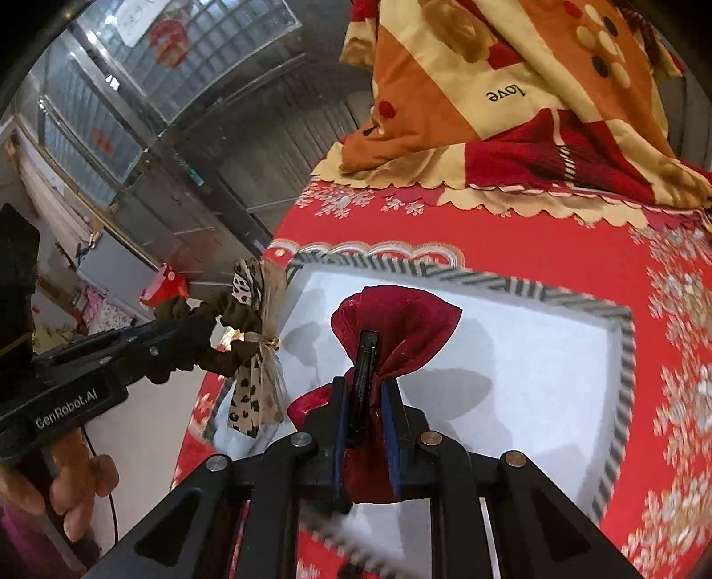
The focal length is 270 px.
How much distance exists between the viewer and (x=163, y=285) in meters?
1.854

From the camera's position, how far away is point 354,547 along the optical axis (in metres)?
0.147

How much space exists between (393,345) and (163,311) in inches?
5.31

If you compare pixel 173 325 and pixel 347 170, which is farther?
pixel 347 170

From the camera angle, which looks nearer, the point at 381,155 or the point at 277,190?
the point at 381,155

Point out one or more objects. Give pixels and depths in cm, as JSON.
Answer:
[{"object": "tray", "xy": [534, 356], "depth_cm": 18.1}, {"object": "dark red bow hair clip", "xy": [400, 324], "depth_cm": 12.2}]

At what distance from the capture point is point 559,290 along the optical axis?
16.2 cm

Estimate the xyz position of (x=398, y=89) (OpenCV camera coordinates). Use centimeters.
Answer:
(5.6, -32.5, 29.2)

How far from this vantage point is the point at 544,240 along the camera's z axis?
0.225m

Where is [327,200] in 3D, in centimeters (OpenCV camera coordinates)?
(-4.8, -17.4, 38.8)

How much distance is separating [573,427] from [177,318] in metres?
0.278

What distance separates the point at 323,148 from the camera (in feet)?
2.128

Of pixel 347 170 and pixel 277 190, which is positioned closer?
pixel 347 170

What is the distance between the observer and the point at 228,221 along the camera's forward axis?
1.030 meters

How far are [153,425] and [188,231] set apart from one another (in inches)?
55.51

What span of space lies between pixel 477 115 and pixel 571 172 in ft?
0.488

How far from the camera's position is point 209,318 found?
14.4 cm

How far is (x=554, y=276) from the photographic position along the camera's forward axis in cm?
20.6
